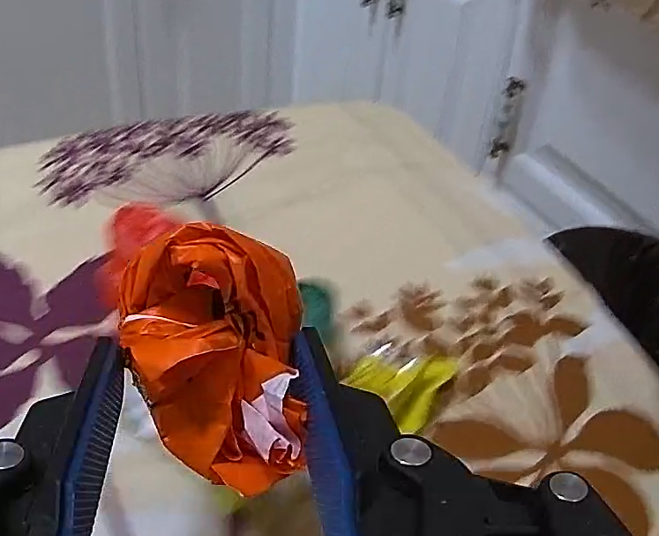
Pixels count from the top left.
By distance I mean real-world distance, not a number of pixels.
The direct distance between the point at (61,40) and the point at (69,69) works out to 6.6 centimeters.
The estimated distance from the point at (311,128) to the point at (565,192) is 43.7 centimeters.
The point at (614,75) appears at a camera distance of 54.8 centimeters.
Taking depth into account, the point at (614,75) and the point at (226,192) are 50.1 centimeters apart.
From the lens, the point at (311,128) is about 37.9 centimeters away.
